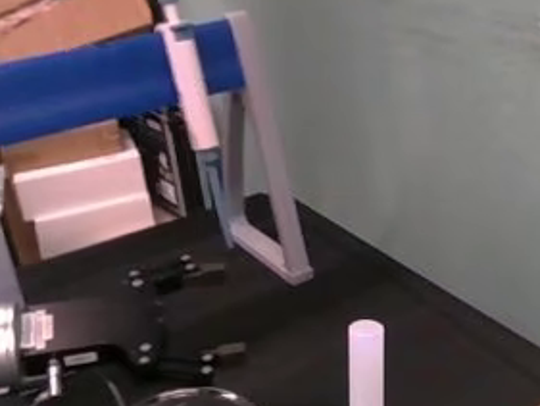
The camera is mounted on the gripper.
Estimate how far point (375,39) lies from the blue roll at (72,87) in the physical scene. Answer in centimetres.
64.1
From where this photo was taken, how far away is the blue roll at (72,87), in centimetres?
67.8
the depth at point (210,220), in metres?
0.967
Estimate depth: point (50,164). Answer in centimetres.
189.2
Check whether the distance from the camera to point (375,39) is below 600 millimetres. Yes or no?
no
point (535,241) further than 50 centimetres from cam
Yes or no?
yes
